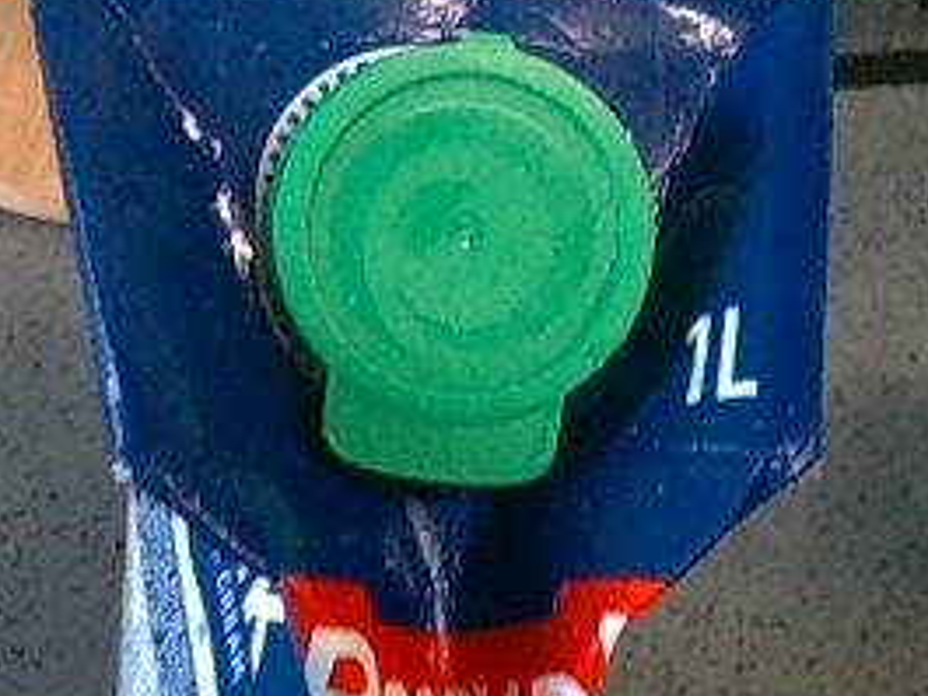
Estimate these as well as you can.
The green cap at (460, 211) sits 10.3 cm from the camera.
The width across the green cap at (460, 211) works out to 2.8 cm.
